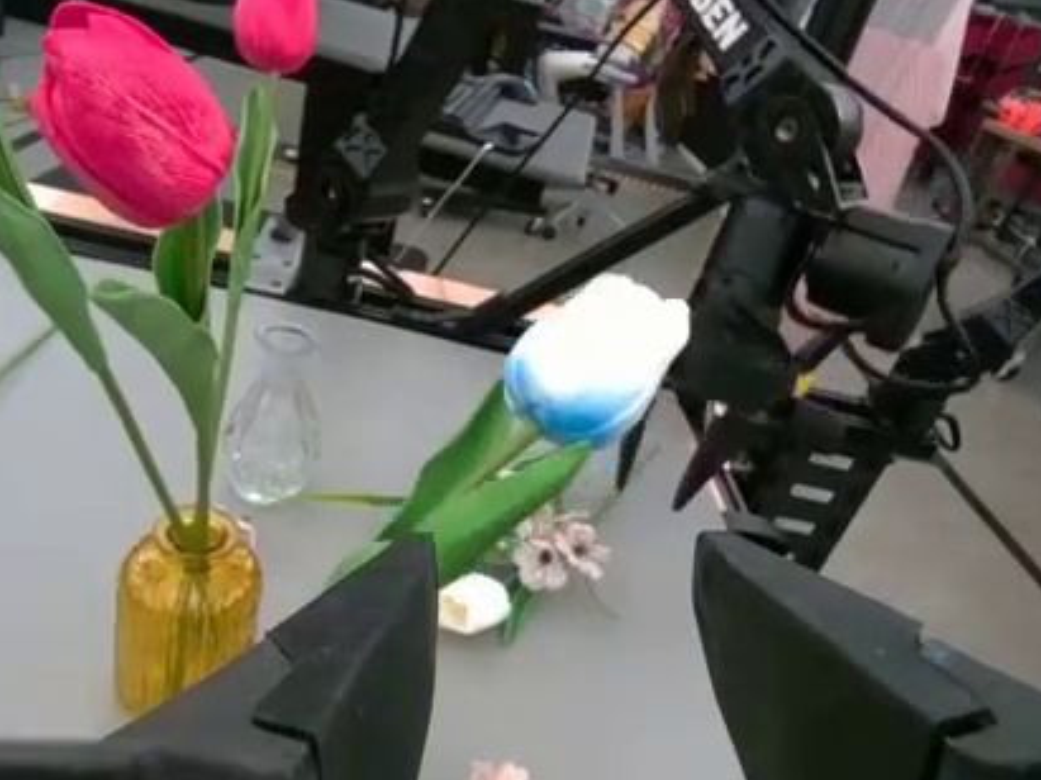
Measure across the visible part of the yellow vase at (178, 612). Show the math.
Actual size ≈ 5.8 cm
Opposite edges: (117, 612), (257, 612)
Apparent size = 257 - 117 = 140 px
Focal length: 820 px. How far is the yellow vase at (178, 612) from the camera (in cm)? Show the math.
Distance from the camera = focal length * actual size / apparent size = 820 * 5.8 / 140 = 34.0 cm
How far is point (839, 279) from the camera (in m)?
0.475
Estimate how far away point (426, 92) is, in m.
0.634
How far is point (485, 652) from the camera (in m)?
0.465
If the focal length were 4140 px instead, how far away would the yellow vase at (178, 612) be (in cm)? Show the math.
Distance from the camera = focal length * actual size / apparent size = 4140 * 5.8 / 140 = 171.5 cm
